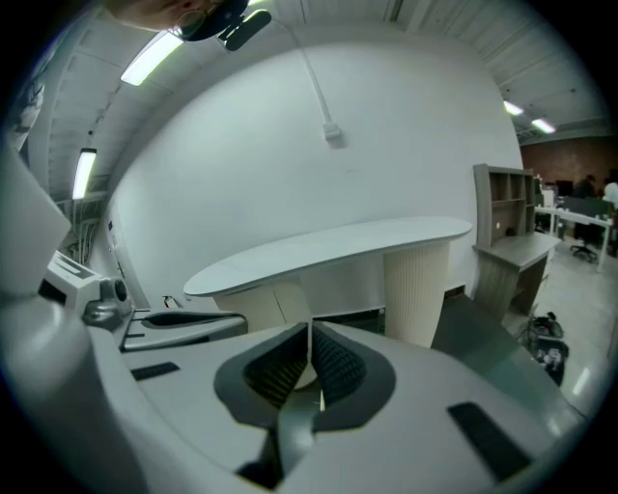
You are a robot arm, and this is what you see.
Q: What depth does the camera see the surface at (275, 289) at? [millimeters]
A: About 473 millimeters
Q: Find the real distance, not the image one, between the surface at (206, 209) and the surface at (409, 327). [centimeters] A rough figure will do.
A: About 137 centimeters
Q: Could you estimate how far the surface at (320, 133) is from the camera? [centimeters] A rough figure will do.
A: About 66 centimeters
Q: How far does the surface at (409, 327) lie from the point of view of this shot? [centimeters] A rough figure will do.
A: About 54 centimeters
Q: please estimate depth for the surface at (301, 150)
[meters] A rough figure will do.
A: About 0.70 meters
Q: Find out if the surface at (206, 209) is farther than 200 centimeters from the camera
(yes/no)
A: No
